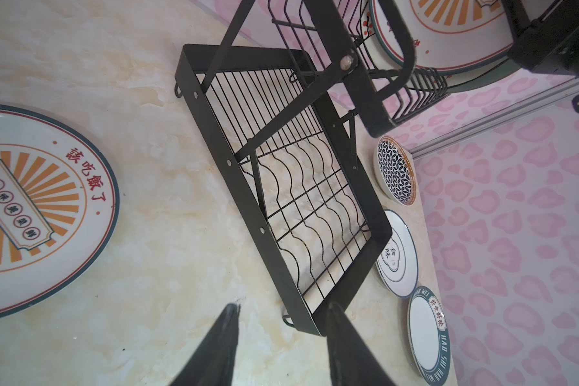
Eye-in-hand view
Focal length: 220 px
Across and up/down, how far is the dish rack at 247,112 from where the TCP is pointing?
Left 6.3 centimetres / up 3.0 centimetres
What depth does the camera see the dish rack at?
39.7 centimetres
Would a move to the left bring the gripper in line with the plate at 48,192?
Yes
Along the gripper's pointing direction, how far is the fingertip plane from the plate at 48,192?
13.1 centimetres
